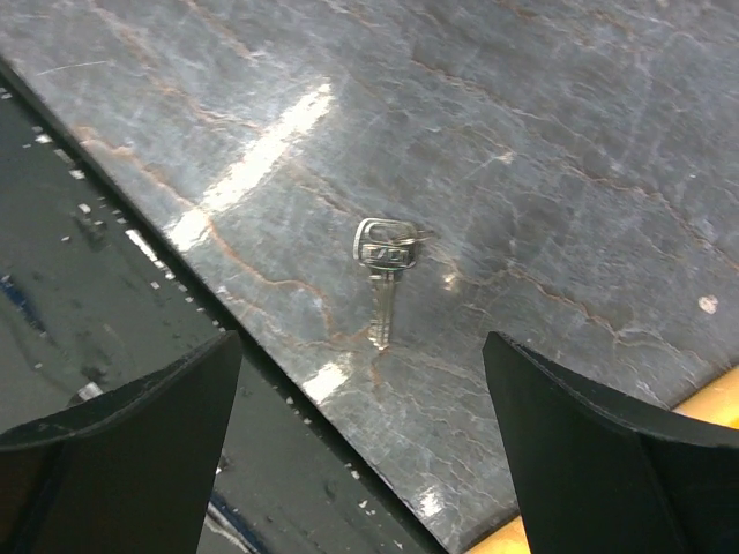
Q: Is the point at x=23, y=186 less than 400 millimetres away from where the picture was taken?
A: Yep.
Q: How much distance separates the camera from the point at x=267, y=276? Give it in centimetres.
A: 18.4 centimetres.
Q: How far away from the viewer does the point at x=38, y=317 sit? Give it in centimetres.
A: 19.2 centimetres.
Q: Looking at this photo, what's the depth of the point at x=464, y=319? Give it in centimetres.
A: 18.2 centimetres.
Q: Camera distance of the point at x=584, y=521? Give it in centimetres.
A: 8.1 centimetres.
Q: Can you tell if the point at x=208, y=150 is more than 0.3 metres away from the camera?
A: Nope.
